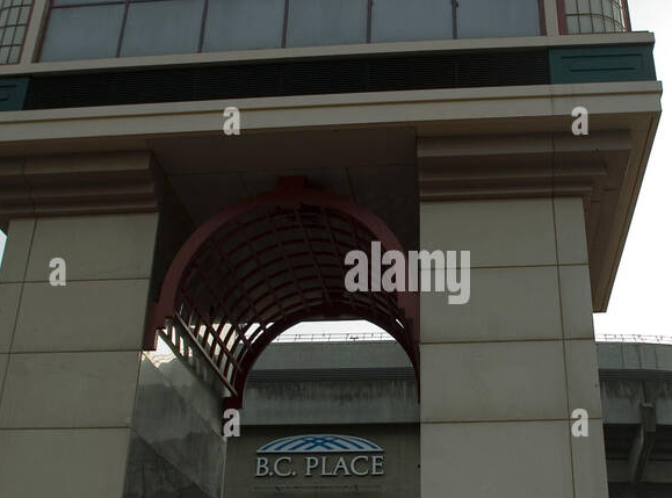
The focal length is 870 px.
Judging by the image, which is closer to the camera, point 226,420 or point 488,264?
point 488,264

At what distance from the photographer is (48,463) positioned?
13.4 meters

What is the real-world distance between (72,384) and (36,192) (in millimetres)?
3602

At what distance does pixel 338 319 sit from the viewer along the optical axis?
2165cm

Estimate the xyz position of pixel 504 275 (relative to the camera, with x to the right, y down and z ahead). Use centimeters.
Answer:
(266, 43, 1362)

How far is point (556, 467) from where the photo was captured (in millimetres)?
11938

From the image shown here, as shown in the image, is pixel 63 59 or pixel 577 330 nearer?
pixel 577 330

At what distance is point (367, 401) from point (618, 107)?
33.0 metres

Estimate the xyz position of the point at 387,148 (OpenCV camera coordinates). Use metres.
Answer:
(0.87, -1.66, 14.74)

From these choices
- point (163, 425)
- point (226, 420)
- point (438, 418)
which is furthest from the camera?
point (226, 420)

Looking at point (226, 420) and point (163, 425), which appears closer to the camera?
point (163, 425)

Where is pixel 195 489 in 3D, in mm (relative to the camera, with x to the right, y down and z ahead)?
(-2686, 4632, 16728)

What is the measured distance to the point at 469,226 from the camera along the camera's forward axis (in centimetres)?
1413

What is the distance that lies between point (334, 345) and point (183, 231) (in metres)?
30.8

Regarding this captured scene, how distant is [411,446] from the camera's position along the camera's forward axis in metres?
44.3

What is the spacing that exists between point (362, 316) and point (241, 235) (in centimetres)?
502

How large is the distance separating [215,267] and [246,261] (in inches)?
37.3

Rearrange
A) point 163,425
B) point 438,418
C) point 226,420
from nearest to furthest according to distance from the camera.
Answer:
point 438,418 < point 163,425 < point 226,420

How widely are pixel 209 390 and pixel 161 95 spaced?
20.7 feet

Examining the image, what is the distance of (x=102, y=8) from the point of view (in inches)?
663

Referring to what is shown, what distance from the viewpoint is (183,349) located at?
16512 millimetres

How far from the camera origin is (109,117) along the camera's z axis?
14.8 metres

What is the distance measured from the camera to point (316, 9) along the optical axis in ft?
52.8
